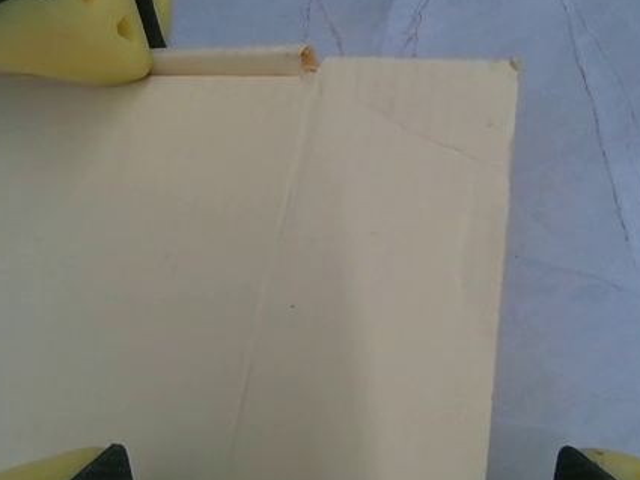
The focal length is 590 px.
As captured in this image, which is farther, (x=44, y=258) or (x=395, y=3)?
(x=395, y=3)

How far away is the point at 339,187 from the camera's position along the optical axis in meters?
0.11

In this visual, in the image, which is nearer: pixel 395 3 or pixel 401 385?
pixel 401 385

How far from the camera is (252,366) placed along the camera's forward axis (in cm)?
10.1

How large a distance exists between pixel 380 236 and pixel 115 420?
5.7cm

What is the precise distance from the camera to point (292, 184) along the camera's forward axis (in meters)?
0.11

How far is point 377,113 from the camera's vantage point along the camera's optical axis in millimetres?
114

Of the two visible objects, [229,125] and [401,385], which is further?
[229,125]

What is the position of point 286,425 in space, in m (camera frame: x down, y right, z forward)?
(0.030, -0.005, 0.096)

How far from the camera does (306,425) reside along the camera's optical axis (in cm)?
9.5

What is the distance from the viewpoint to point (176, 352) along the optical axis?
0.345 ft

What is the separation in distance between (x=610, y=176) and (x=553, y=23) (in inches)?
1.90

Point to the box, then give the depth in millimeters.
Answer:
(195,316), 107 millimeters

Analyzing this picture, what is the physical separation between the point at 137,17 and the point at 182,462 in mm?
87

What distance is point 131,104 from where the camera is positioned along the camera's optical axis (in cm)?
12.8

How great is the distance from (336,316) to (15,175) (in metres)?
0.08

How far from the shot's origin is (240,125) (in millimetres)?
120

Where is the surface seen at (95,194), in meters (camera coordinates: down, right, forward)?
(-0.009, -0.046, 0.122)
